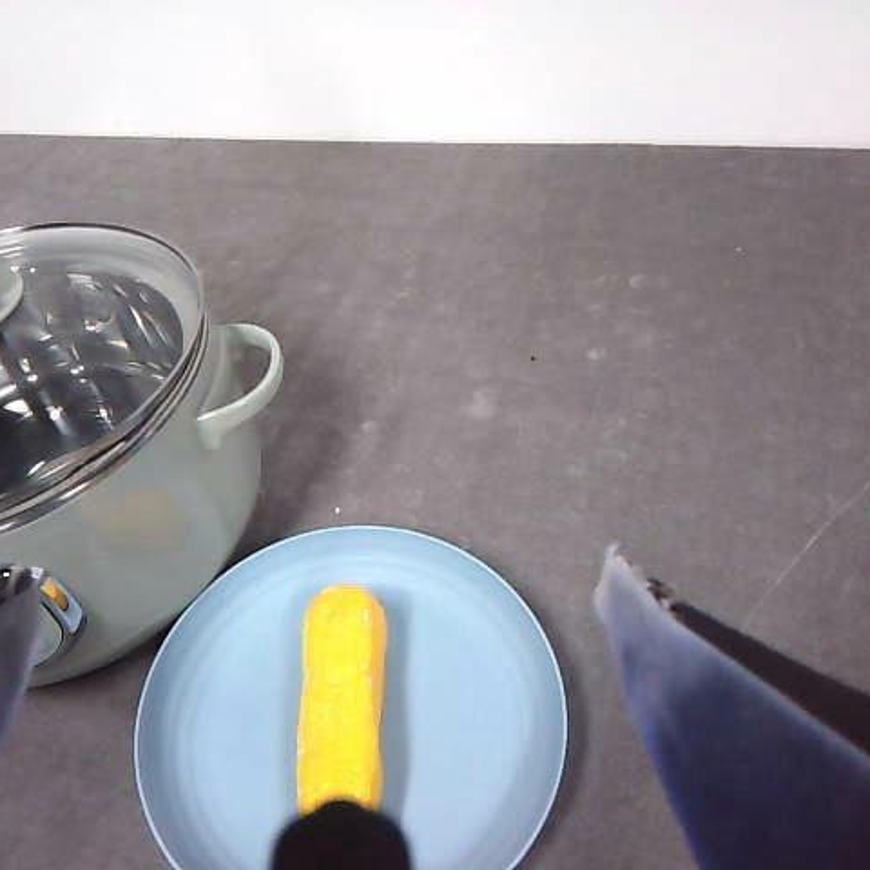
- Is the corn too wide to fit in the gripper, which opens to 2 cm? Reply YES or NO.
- YES
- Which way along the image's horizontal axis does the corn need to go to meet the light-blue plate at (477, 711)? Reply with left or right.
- right
